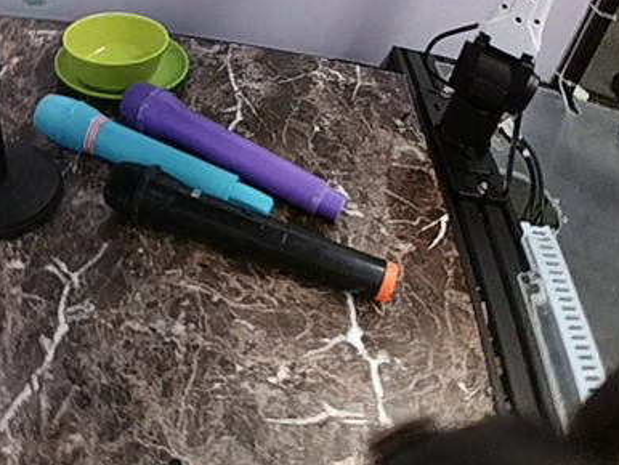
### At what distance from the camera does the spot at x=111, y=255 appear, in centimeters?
41.1 centimeters

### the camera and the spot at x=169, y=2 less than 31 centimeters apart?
nope

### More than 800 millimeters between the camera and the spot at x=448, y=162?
nope

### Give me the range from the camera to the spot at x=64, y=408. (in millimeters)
320 millimeters

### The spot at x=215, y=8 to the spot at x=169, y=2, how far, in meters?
0.066 meters

